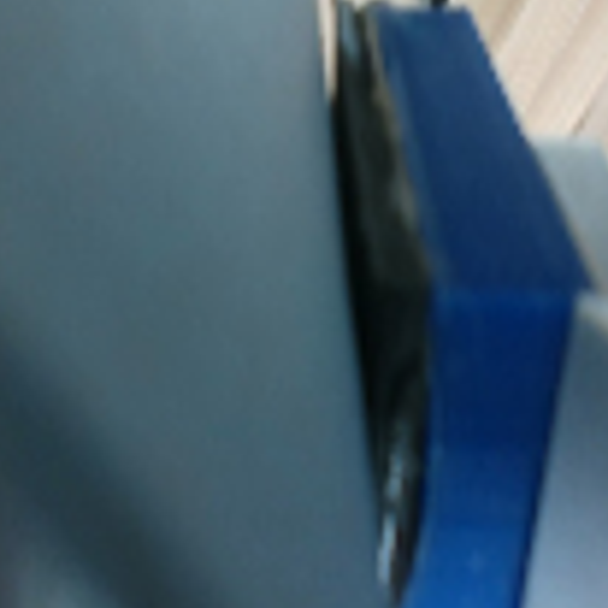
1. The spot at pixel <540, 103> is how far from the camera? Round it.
Around 43 cm
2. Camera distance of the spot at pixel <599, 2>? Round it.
Around 41 cm
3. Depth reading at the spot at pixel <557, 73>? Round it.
Around 42 cm
